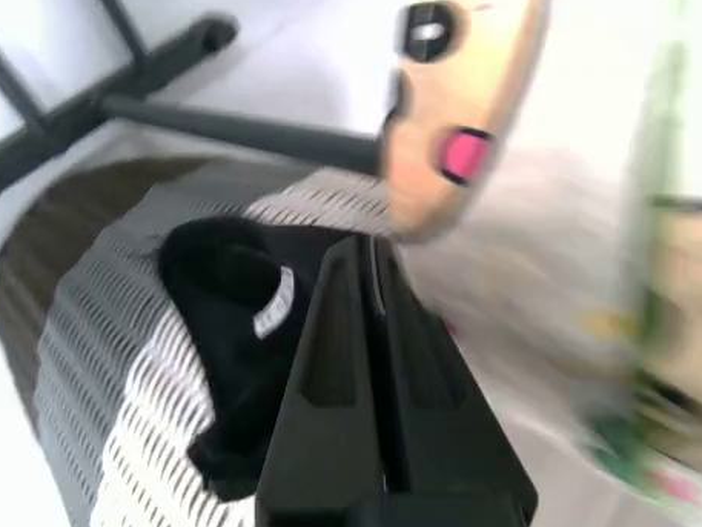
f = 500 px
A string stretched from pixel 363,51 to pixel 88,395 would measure 67.4 cm.
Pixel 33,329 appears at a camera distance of 43.8 cm.
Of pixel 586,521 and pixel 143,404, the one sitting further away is pixel 586,521.
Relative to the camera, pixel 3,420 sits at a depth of 57.1 cm.
